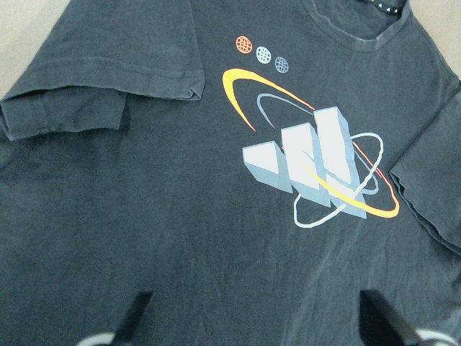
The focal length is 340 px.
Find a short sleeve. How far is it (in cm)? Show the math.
Position in the image: (108, 50)
Edges: (25, 71), (198, 53)
Span in pixels = √((198 - 25)² + (71 - 53)²) = 174 px
Actual span ≈ 13.3 cm
Depth = focal length × actual span / span in pixels = 340 × 13.3 / 174 = 26.0 cm
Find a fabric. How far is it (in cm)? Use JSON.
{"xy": [247, 203], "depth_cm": 29.5}
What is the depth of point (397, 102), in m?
0.42
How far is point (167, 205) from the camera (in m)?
0.26
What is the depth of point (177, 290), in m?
0.25
